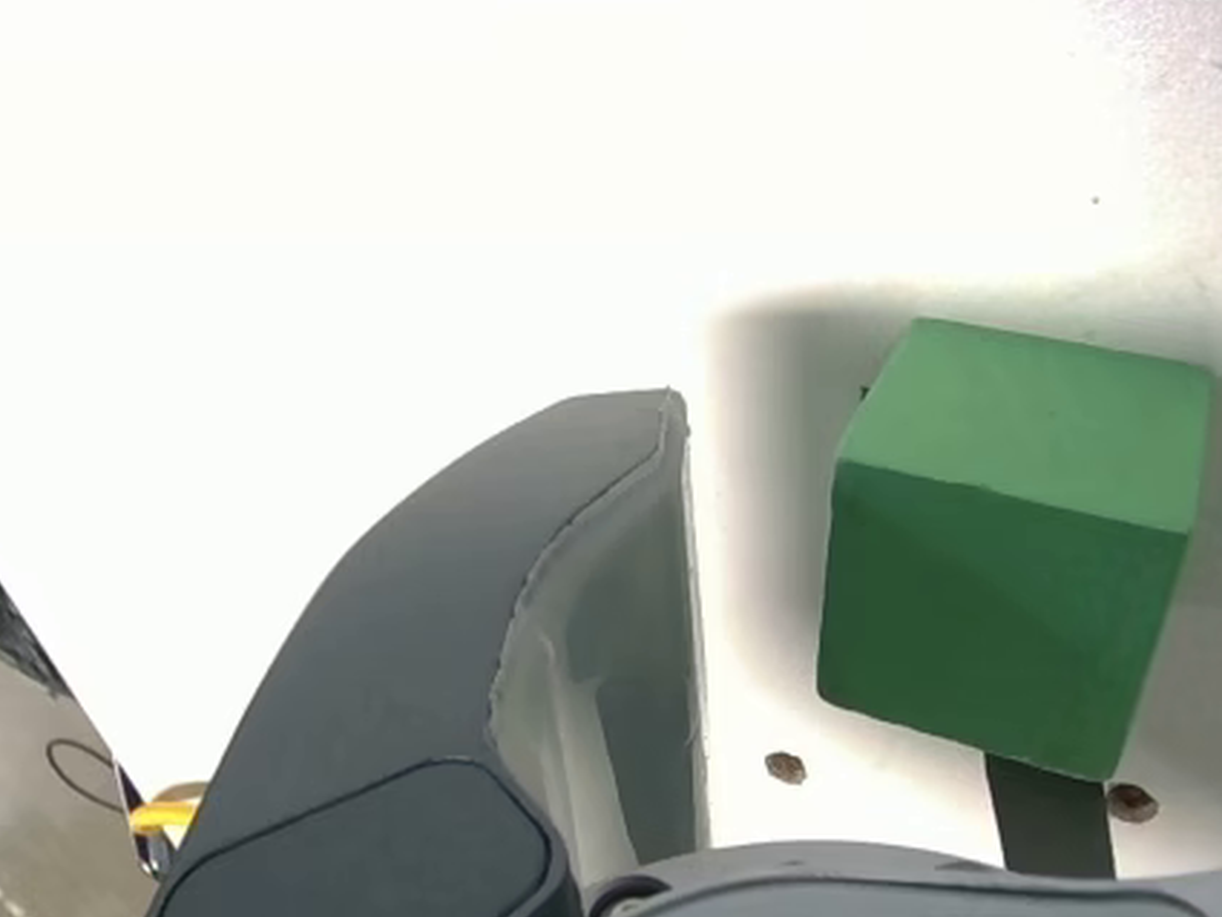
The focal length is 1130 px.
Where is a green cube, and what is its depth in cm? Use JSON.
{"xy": [1016, 472], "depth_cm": 12.7}
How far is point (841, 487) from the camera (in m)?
0.132
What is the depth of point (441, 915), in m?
0.065
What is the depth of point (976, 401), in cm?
14.0
